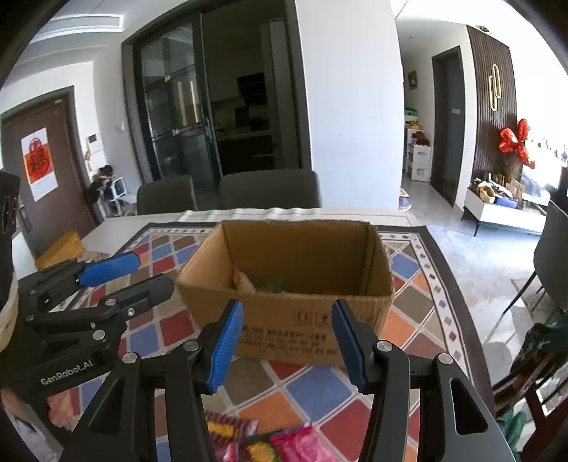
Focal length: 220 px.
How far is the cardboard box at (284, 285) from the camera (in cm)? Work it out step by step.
Actual size ≈ 19.6 cm
Opposite edges: (283, 361), (286, 221)
Apparent size = √((286 - 283)² + (361 - 221)²) = 140 px
Distance from the camera = focal length × actual size / apparent size = 220 × 19.6 / 140 = 30.8 cm
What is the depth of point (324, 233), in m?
0.31
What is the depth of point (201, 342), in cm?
8.0
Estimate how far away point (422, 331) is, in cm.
28.5
